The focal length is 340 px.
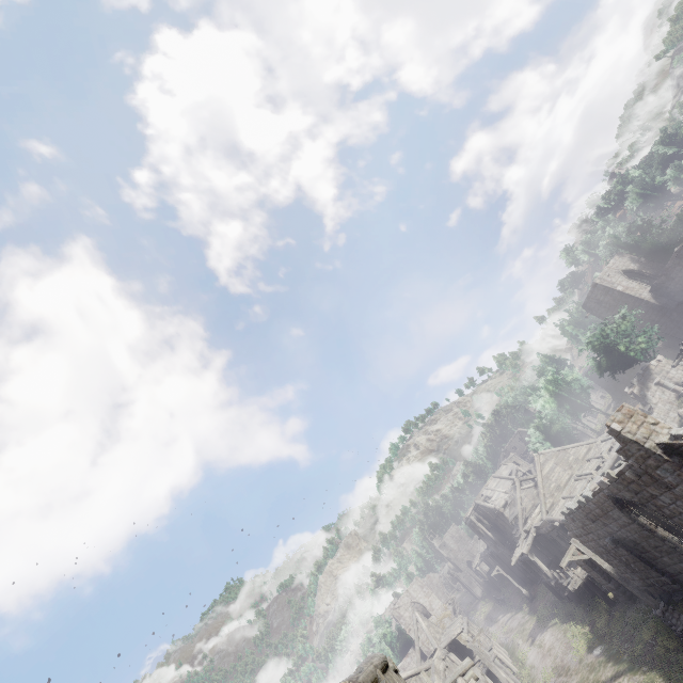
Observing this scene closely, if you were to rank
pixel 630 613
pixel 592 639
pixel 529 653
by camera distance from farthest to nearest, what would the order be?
pixel 529 653
pixel 592 639
pixel 630 613

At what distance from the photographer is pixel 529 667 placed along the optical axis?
28.0 meters

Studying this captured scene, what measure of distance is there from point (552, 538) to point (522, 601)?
24551 millimetres

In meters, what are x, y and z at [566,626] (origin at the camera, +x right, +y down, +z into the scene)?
(17.41, 22.13, 26.47)

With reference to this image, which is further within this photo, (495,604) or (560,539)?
(495,604)

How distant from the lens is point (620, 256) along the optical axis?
37562mm

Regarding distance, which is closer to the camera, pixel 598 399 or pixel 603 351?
pixel 603 351

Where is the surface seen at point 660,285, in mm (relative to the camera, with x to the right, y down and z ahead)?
(30637, -5388, 32844)

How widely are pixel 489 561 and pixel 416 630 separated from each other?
31835 millimetres

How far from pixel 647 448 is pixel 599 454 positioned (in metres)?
20.1

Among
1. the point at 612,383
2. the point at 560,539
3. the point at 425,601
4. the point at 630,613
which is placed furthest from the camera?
the point at 425,601

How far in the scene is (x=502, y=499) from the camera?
1726 inches

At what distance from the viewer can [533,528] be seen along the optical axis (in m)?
30.8

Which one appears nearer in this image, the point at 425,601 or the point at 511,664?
the point at 511,664

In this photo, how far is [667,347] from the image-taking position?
3509 centimetres

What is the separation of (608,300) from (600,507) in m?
28.1

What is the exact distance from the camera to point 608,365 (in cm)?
3109

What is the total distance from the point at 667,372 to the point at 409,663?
155ft

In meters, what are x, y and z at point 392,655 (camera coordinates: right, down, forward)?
(7.52, 46.65, 50.69)

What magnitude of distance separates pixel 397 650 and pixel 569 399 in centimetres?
4478

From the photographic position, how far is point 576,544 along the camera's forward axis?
16.6 m

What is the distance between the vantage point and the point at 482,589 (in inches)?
2621

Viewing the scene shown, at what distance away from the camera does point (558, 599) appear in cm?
3136
